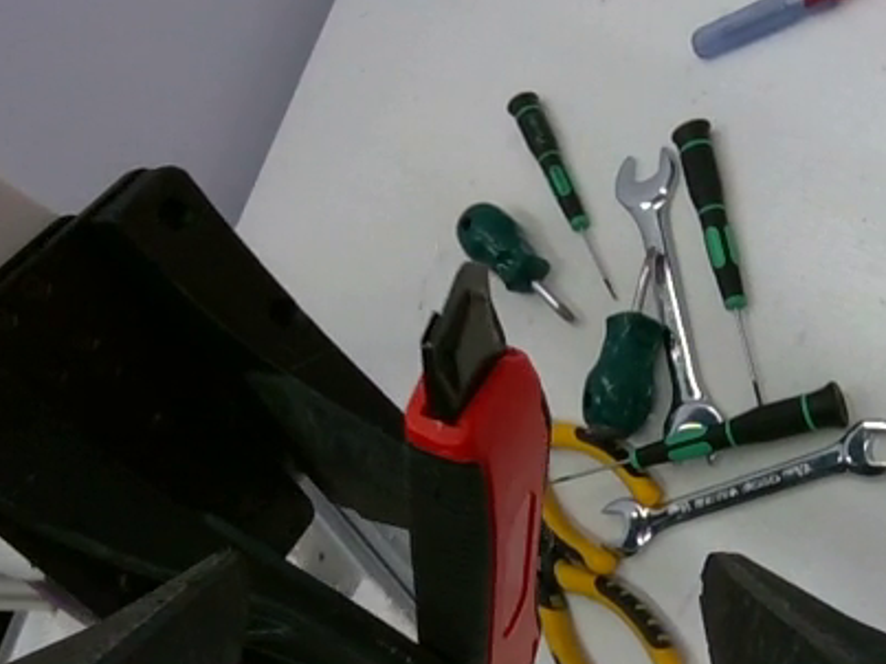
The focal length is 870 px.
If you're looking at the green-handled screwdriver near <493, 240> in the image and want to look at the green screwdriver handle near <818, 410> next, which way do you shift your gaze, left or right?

right

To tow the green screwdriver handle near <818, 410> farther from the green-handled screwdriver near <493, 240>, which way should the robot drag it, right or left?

right

